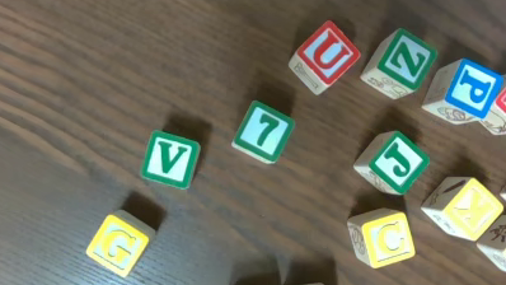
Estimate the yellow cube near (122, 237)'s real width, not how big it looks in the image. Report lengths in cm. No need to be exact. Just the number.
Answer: 3
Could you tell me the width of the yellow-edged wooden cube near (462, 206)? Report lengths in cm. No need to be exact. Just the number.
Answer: 4
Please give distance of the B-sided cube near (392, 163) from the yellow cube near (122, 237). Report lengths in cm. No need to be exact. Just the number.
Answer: 18
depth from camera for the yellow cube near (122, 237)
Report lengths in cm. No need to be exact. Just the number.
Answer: 26
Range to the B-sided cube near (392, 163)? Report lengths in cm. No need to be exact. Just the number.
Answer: 26
